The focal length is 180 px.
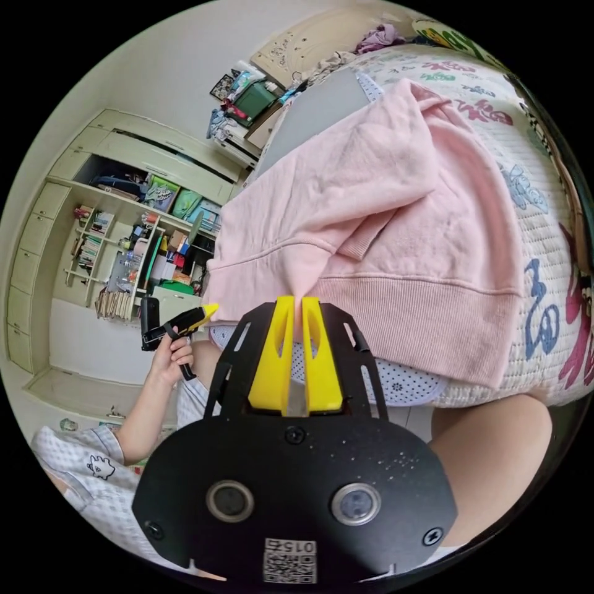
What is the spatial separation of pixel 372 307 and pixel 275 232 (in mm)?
203

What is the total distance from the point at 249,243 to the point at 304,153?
0.708ft

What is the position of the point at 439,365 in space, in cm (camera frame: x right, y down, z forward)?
(12.0, 5.2, 11.6)

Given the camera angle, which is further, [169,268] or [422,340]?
[169,268]

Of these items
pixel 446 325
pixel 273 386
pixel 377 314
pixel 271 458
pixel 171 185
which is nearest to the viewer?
pixel 271 458

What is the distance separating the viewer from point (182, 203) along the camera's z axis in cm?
181.2

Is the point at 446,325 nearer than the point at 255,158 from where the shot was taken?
Yes

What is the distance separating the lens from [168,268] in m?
1.97

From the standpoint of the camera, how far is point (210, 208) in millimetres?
2135

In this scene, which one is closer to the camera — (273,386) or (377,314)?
(273,386)

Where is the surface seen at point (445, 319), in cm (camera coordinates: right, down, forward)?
(12.7, 1.4, 12.1)

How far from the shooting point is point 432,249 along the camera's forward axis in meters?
0.13

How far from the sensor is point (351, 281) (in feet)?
0.60

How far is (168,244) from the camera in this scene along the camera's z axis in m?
1.90

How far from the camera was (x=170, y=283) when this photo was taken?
6.505 feet

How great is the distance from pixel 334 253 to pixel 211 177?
2815 millimetres

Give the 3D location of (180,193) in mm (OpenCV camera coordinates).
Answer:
(-1561, -1454, 1758)

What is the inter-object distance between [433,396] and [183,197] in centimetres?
279.3

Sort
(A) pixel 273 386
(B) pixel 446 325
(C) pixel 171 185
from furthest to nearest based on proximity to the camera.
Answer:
1. (C) pixel 171 185
2. (B) pixel 446 325
3. (A) pixel 273 386

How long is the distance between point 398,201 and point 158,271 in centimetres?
263.9

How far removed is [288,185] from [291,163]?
0.212ft

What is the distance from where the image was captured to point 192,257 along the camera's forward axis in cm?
225.1

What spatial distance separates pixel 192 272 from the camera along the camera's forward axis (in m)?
2.33
